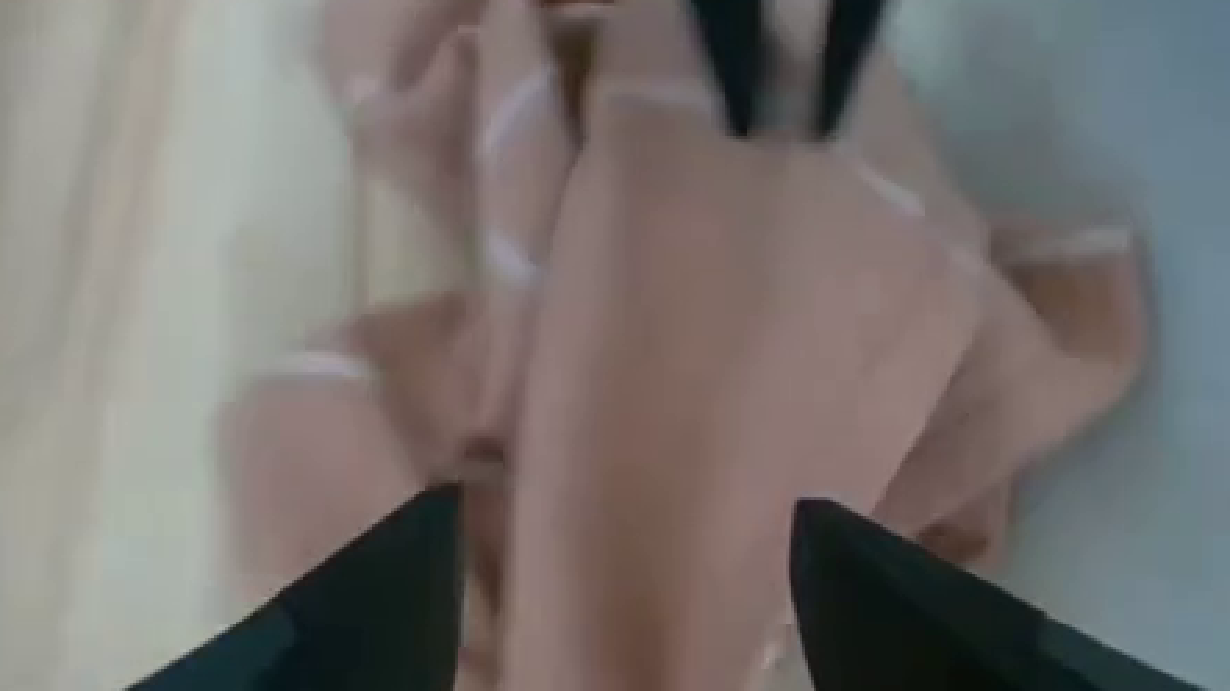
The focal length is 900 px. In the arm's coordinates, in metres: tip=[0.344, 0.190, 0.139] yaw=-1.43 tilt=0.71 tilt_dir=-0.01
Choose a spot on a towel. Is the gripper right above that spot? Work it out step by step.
Towel: pixel (687, 345)
Spot straight below the gripper: (534, 605)
Offset right in the picture ≈ 0.034 m
Offset up in the picture ≈ 0.059 m
Picture right, in the arm's axes = (cos(yaw), sin(yaw)) = (cos(-1.43), sin(-1.43)) = (0.140, -0.990)
Picture up, in the arm's axes = (-sin(yaw), cos(yaw)) = (0.990, 0.140)
Move = offset right * picture right + offset up * picture up = 0.034 * (0.140, -0.990) + 0.059 * (0.990, 0.140) = (0.063, -0.025) m
Target = tip + move = (0.344, 0.190) + (0.063, -0.025) = (0.407, 0.165) m
Distance to move = sqrt(0.063^2 + (-0.025)^2) = 0.068 m
Lined up (within 0.02 m)? 0.068 >= 0.02, so no
